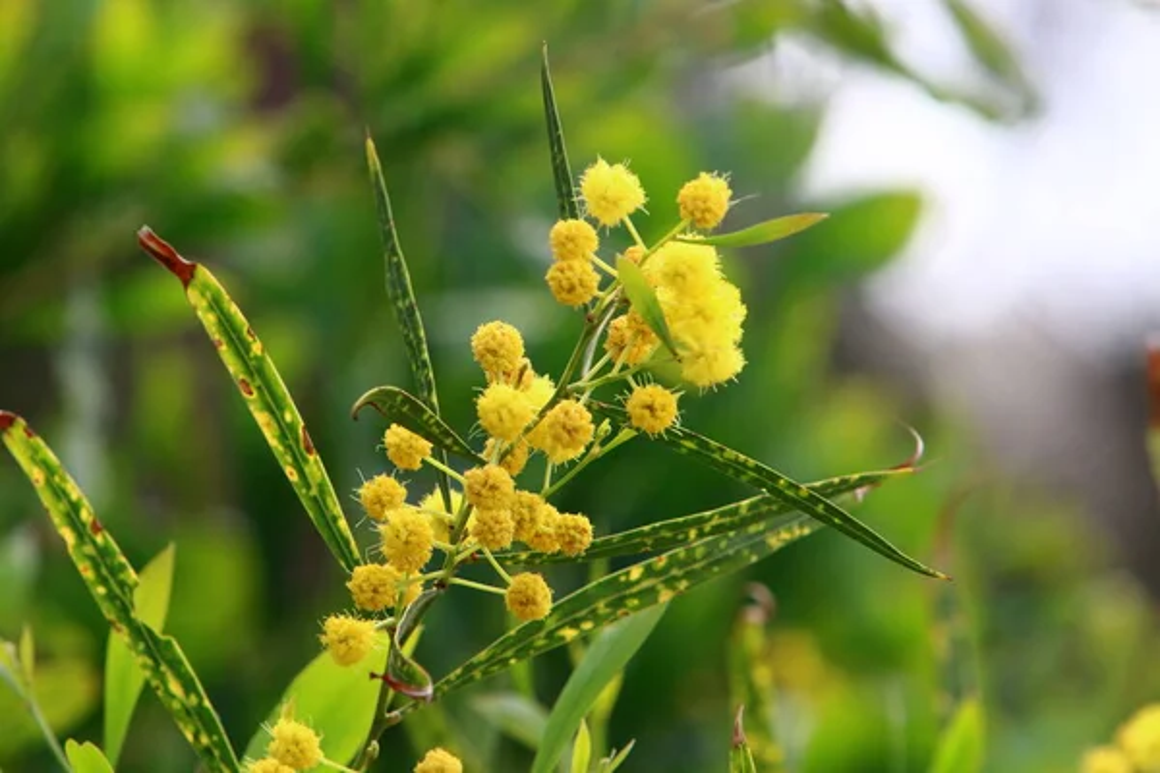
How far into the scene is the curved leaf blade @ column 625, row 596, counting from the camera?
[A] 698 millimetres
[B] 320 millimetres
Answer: [B]
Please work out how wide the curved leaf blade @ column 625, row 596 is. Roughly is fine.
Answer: 6 millimetres
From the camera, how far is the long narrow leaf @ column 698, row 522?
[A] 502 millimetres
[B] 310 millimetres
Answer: [B]
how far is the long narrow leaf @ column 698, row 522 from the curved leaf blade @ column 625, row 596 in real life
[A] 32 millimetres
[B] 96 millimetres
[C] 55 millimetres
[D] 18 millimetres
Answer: [D]
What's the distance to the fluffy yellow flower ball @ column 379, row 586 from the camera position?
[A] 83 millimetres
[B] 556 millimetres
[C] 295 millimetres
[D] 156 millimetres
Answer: [C]
